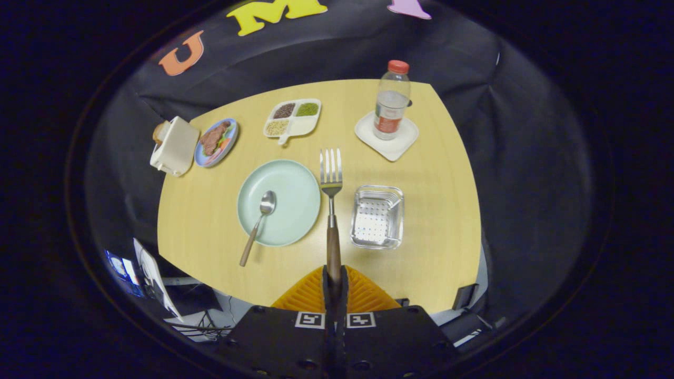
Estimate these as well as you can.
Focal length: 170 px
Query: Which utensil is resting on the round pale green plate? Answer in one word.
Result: Spoon
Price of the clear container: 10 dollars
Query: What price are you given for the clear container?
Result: The clear container is priced at 10 dollars.
Query: How far from the camera would you say the counter at pixel (431, 252) is (centimetres)? Just the number.
Result: 28.8
Query: Need the farther of the spot at pixel (412, 279) and the plate at pixel (295, 185) from the camera.
Result: plate at pixel (295, 185)
Query: Roughly how far is the plate at pixel (295, 185) from the spoon at pixel (259, 221) in the actual scene (centimetres)? Just the number.
Result: 12.3
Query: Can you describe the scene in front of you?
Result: I see a light wooden table set with several dishes, a bottle, a clear container and a toaster-like white object. My gripper is holding a fork with a brown handle over the table. Dark fabric surrounds the table, with colorful letters on it at the top.
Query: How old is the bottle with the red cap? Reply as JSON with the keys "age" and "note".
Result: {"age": null, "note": "The bottle's age can't be told from the photo."}
